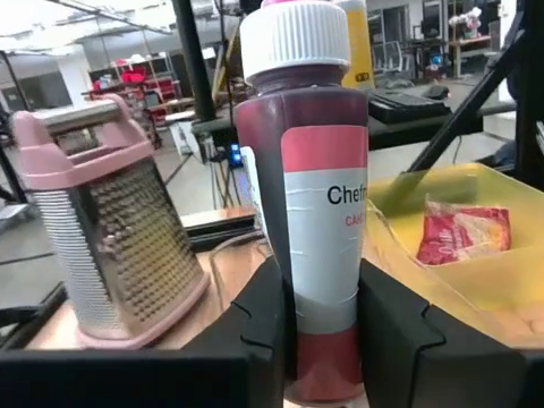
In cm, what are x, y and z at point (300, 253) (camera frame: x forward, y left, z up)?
(8.3, -0.7, -1.1)

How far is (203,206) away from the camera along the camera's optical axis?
3.082 meters

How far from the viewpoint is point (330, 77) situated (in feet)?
0.274

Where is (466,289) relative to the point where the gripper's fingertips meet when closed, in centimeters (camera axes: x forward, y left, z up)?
(21.7, -16.3, -5.8)

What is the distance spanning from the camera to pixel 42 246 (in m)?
3.228

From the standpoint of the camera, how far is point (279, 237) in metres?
0.086

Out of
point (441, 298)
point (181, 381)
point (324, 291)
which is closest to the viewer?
point (181, 381)

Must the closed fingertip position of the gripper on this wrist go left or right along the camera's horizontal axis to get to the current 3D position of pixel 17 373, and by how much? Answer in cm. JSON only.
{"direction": "left", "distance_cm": 3.9}

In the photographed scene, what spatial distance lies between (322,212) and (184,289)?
380mm

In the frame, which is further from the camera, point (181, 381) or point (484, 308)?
point (484, 308)

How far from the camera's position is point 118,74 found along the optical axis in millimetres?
4621

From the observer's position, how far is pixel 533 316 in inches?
12.69

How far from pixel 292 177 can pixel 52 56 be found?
17.452 feet

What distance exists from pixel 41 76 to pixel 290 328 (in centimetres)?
526.3

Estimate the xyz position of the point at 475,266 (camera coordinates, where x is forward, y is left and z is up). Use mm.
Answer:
(315, -180, -56)

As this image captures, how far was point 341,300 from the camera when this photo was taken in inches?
3.29

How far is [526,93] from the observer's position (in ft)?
1.650

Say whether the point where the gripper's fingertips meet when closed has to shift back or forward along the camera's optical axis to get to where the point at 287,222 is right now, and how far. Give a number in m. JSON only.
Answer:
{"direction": "back", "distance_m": 0.025}

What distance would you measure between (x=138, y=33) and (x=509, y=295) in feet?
16.745

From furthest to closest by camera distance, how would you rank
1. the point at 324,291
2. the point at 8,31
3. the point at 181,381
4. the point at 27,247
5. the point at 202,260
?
the point at 8,31
the point at 27,247
the point at 202,260
the point at 324,291
the point at 181,381

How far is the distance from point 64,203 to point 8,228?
14.103 ft

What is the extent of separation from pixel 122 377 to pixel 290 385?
0.200 ft

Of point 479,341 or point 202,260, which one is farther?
point 202,260

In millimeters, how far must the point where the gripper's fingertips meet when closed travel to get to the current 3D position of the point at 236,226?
519

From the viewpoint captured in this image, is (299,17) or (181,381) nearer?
(181,381)

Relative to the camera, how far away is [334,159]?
0.079 m

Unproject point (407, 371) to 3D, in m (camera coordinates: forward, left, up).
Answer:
(0.062, -0.023, -0.029)
